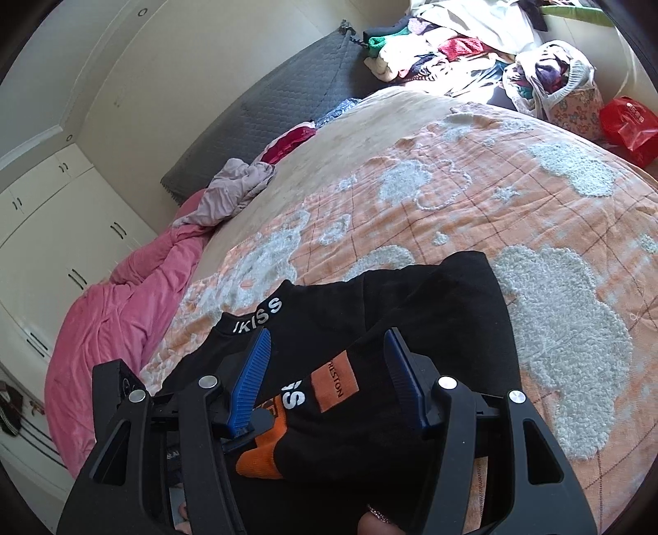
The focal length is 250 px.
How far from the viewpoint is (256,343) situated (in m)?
0.103

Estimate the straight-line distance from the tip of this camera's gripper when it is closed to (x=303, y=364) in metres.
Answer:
0.121

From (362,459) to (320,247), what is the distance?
1.015ft

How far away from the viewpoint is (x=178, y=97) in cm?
162.6

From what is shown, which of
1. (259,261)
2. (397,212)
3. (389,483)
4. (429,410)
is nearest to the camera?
(429,410)

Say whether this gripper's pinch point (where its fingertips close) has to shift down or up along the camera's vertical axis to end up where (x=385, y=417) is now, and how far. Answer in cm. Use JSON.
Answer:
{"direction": "down", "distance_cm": 6.1}

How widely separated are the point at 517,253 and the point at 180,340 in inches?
23.36

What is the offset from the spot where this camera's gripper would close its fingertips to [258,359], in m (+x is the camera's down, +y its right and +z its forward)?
(0.001, -0.031, -0.028)

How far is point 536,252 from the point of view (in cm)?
15.5

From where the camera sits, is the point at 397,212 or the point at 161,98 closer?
the point at 397,212

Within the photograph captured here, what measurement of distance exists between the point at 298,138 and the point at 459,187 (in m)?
1.407

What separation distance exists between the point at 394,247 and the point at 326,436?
20.6 centimetres

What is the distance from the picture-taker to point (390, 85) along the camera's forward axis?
1.371 meters

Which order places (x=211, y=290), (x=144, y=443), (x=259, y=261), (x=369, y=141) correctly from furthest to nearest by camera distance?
1. (x=369, y=141)
2. (x=211, y=290)
3. (x=259, y=261)
4. (x=144, y=443)

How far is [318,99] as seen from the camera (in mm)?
1554

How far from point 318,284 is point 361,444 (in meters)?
0.217

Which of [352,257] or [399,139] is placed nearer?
[352,257]

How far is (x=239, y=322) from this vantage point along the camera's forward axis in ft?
1.173

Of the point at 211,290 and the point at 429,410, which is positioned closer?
the point at 429,410

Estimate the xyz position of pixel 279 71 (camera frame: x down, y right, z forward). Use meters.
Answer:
(-1.538, -0.366, 1.489)

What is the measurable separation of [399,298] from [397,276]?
0.028m

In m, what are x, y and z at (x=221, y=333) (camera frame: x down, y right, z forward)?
(0.099, -0.164, 0.360)

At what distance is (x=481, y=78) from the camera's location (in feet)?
2.954

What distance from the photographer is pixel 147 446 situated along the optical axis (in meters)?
0.045

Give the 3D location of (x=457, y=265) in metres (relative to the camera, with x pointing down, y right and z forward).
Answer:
(-0.004, 0.096, 0.168)

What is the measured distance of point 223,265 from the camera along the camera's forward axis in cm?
62.8

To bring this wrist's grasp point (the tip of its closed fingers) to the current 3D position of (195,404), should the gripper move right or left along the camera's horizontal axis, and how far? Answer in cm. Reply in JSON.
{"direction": "left", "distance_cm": 4.2}
